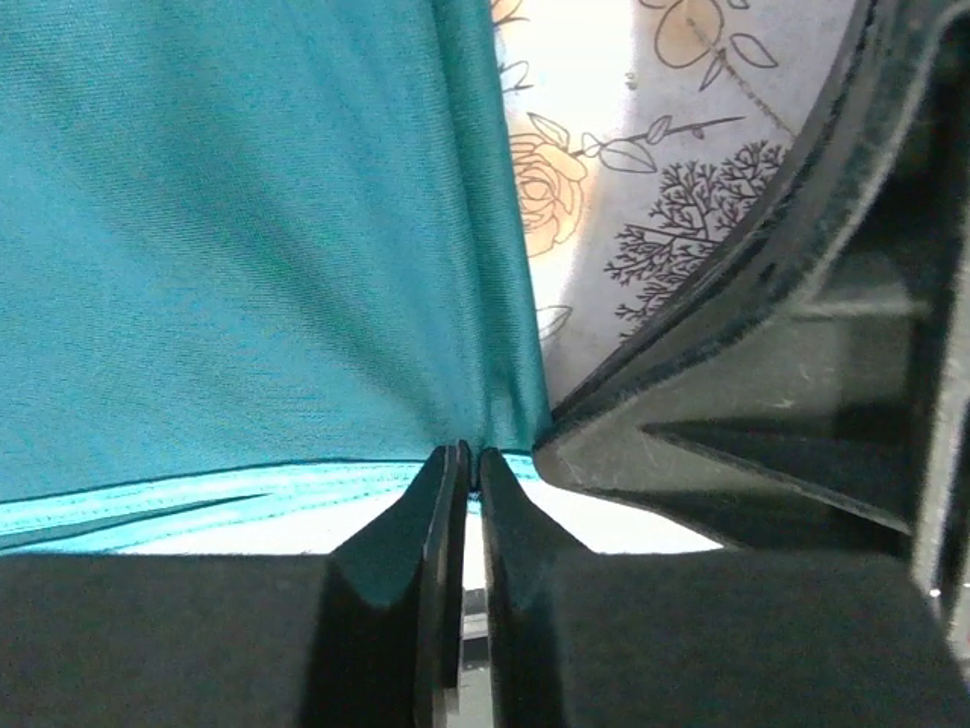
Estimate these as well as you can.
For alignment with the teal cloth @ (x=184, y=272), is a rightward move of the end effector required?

No

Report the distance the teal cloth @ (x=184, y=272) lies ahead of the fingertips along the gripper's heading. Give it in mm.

About 24mm

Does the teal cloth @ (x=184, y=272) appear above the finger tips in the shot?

Yes

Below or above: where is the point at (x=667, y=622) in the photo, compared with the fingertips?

Below

